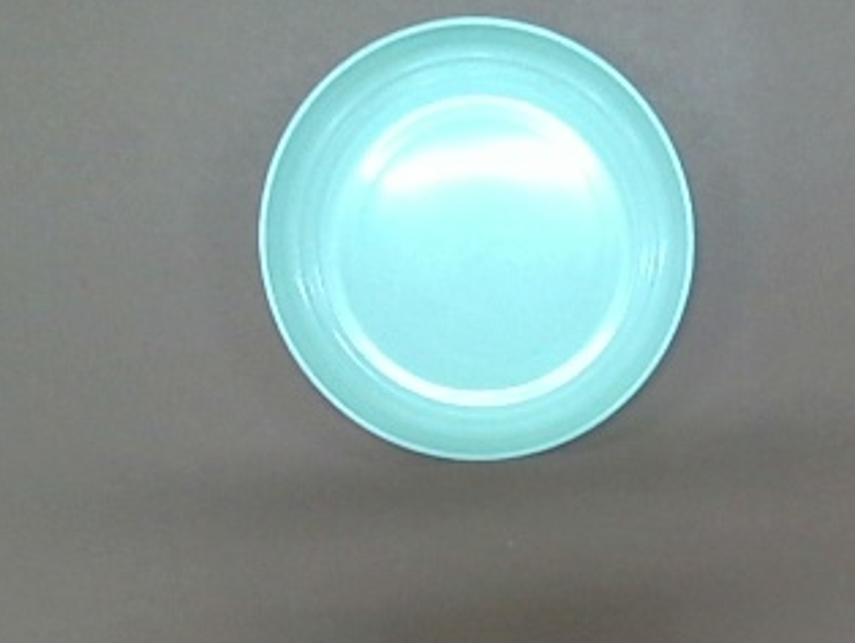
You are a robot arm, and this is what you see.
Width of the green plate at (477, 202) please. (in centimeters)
Approximately 19.6 cm

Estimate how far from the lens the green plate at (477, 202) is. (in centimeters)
Approximately 49.5 cm

